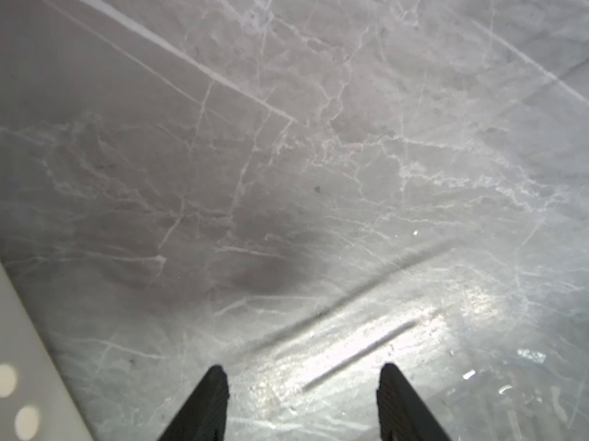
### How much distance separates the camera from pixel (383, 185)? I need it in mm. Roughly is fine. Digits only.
128

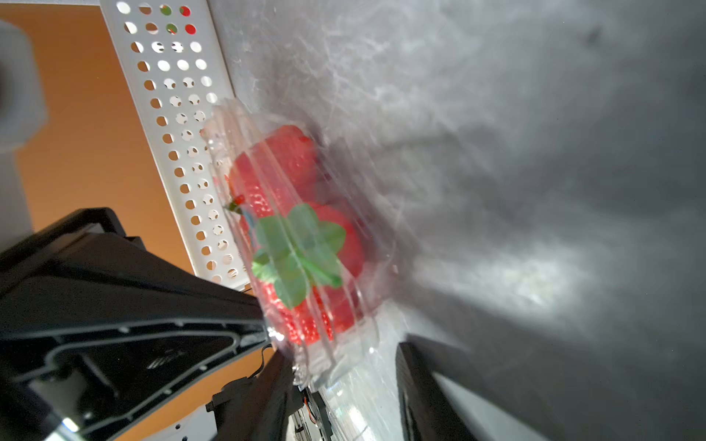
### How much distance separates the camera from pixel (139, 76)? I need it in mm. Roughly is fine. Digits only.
214

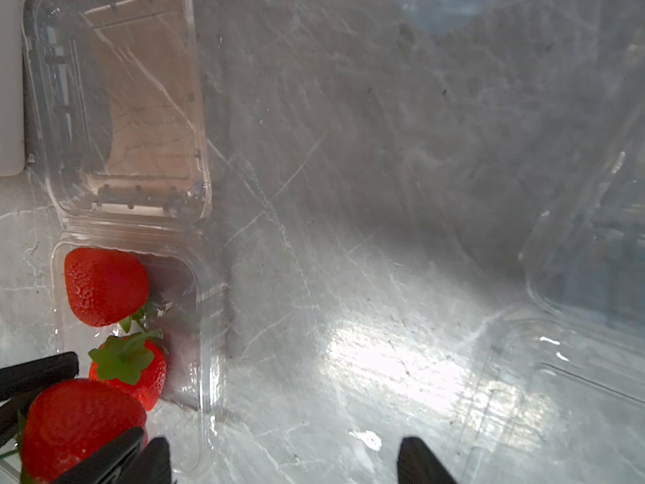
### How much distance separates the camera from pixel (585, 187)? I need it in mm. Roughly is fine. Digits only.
139

